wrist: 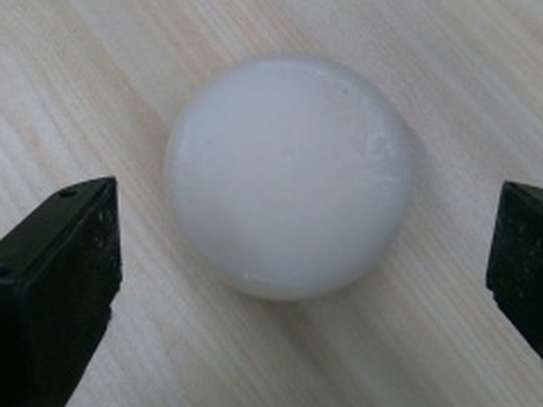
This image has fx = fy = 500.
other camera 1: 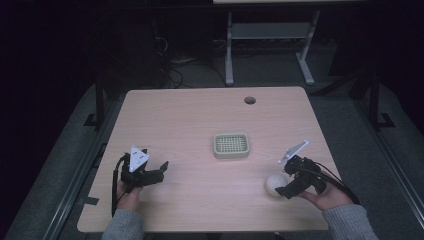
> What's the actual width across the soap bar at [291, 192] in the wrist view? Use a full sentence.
The real width of the soap bar at [291, 192] in the wrist view is roughly 0.063 m.
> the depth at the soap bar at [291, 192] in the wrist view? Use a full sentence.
The distance from the camera to the soap bar at [291, 192] in the wrist view is 0.121 m.
